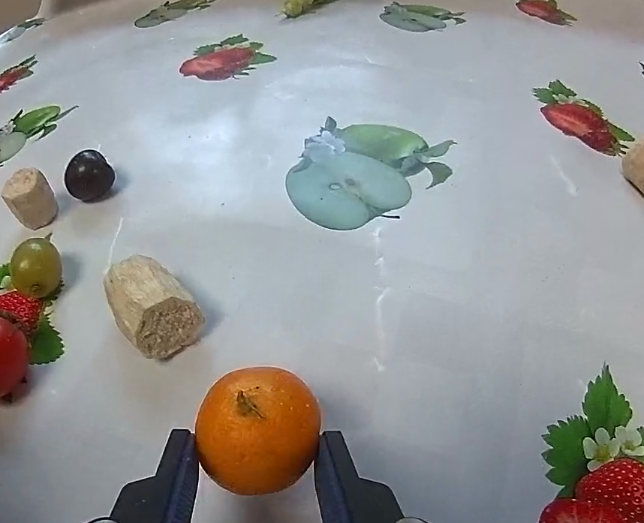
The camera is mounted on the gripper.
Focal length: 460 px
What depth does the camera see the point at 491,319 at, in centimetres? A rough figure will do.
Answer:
17 centimetres
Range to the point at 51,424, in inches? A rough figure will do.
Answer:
6 inches
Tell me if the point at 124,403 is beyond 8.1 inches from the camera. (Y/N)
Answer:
N
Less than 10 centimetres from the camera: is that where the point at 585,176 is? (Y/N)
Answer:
N
